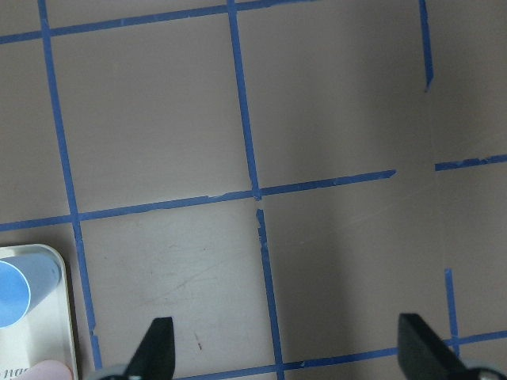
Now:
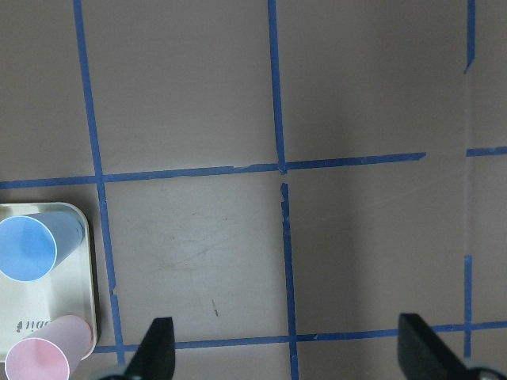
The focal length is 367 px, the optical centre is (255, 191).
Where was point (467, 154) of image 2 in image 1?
[436, 169]
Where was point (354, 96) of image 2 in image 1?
[321, 121]
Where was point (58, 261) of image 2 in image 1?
[33, 304]
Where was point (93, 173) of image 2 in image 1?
[68, 213]
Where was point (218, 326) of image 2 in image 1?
[203, 360]
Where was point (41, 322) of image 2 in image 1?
[20, 370]
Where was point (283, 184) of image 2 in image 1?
[258, 211]
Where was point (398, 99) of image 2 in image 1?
[364, 120]
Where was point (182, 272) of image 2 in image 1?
[163, 307]
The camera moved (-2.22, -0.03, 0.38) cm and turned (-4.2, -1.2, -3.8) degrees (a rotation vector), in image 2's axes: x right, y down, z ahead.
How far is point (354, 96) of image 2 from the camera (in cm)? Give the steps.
Match in image 1: (321, 121)
Lens distortion: small
With the camera's turn undone = (321, 121) rotated by (4.2, 1.2, 3.8) degrees = (336, 97)
Parallax in x = 336 - 354 = -18 px
Pixels from centre = 336 - 255 = 81 px
Depth = (focal length * move right - pixels from centre * move ahead) / parallax = (367 * (-2.22) - 81 * 0.38) / (-18) = (-814.74 - 30.78) / (-18) = -845.52 / (-18) = 47.0 cm
